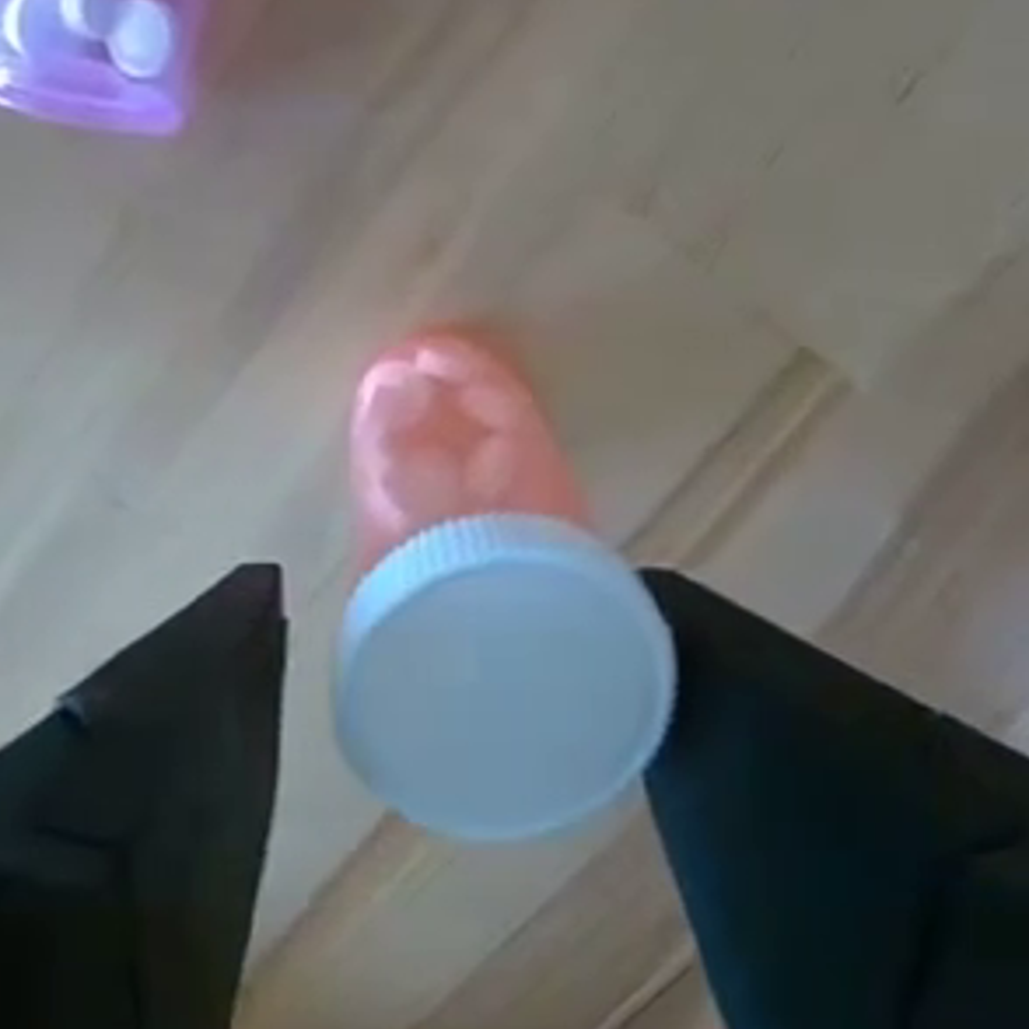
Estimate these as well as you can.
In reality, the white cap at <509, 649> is 25 millimetres wide.
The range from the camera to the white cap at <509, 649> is 84 millimetres.
